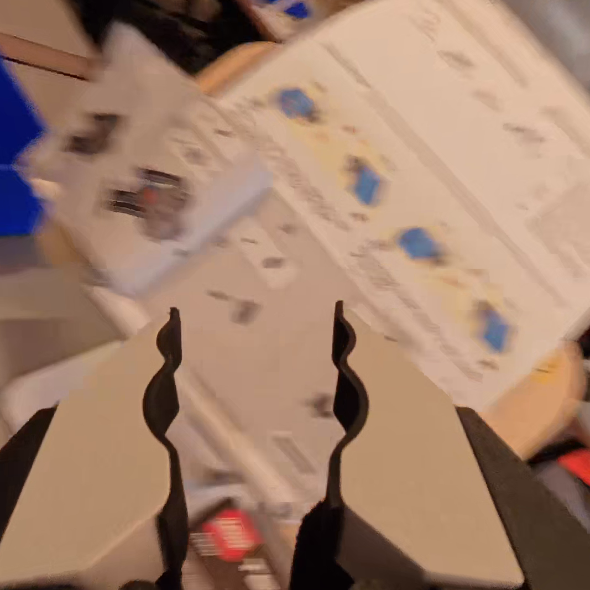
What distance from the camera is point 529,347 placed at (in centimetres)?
31.4

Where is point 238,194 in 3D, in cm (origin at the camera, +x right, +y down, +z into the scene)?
(-3.9, -6.2, 29.7)

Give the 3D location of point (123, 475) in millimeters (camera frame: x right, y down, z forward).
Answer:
(-29, 31, 70)

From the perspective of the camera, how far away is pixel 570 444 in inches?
64.31

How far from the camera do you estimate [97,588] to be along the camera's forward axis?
5.6 cm

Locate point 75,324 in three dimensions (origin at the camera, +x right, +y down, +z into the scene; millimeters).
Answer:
(-233, 33, 451)

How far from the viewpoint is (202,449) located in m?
0.444

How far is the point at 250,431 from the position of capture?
278mm

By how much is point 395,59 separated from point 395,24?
35 millimetres

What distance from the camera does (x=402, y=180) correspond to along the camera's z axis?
33.6 centimetres

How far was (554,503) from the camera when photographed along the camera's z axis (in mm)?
72

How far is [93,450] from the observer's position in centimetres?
7.4

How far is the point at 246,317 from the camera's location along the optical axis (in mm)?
294
